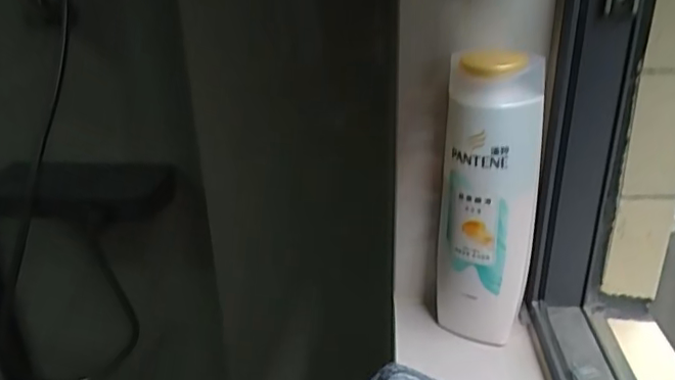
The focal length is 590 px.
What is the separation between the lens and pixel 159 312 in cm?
118.6

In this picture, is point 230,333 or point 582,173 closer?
point 582,173

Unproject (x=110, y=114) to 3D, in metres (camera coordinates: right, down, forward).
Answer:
(-0.402, -0.133, 1.042)

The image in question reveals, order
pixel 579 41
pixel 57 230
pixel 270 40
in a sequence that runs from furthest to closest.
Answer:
pixel 57 230 > pixel 270 40 > pixel 579 41

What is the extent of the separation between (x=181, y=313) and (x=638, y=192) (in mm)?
944

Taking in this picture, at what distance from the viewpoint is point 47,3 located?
0.89 metres

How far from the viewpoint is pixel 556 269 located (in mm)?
471

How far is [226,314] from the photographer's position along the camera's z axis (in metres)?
1.17

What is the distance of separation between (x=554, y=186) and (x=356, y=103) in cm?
26.6

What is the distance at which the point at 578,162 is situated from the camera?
1.389 ft

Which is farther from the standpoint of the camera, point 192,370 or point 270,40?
point 192,370

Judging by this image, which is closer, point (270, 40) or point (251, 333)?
point (270, 40)

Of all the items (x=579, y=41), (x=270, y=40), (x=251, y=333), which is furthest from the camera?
(x=251, y=333)

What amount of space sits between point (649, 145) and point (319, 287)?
0.71 metres

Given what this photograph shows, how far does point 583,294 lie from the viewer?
19.31 inches

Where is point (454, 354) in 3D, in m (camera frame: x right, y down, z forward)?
(0.094, 0.132, 0.471)

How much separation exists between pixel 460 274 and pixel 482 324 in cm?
4.5

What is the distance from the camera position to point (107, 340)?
48.11 inches

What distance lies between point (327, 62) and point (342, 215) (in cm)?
33.4

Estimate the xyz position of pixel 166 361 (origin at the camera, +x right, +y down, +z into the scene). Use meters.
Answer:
(-0.361, 0.361, 1.236)

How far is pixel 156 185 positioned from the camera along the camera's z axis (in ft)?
3.50

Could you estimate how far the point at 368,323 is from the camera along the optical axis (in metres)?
1.07

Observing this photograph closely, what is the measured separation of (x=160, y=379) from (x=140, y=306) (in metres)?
0.18
